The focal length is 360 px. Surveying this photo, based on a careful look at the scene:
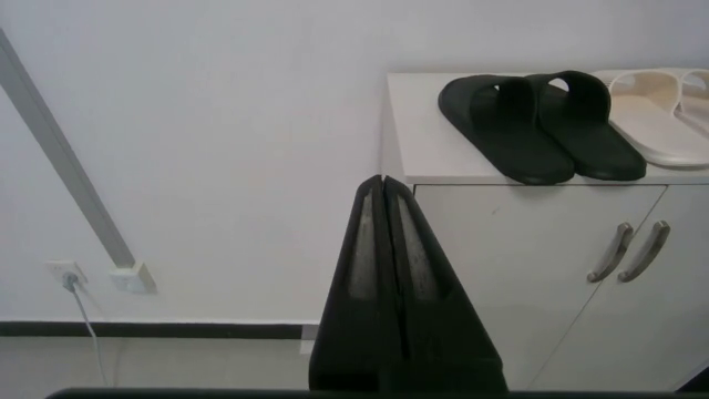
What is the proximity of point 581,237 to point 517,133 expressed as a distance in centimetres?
11.9

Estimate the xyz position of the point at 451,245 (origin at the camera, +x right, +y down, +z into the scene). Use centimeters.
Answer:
(9.2, 4.0, 33.8)

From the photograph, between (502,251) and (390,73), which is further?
(390,73)

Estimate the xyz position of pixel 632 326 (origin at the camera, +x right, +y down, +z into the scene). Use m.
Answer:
(0.350, 0.156, 0.448)

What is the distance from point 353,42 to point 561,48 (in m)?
0.281

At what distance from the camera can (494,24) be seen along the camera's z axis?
46.8 centimetres

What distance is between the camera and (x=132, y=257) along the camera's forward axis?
28.32 inches

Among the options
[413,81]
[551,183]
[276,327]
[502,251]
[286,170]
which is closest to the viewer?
[551,183]

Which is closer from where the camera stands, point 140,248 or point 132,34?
point 132,34

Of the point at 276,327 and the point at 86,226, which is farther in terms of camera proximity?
the point at 276,327

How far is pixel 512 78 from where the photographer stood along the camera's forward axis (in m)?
0.337

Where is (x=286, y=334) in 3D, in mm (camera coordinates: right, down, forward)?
(-162, 324, 889)

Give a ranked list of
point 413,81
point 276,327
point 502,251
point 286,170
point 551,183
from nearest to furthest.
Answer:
point 551,183 → point 502,251 → point 413,81 → point 286,170 → point 276,327

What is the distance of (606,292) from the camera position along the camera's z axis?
15.76 inches

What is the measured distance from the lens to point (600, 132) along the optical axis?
0.328 metres

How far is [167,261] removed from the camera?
0.729 meters

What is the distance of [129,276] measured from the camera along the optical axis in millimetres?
722

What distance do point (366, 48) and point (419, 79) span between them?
0.273ft

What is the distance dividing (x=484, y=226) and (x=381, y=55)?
0.284m

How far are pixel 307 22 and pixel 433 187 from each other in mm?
299

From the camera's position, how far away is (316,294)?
80.4 cm

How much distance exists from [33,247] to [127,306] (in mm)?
221

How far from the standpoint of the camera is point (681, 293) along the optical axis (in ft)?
1.332
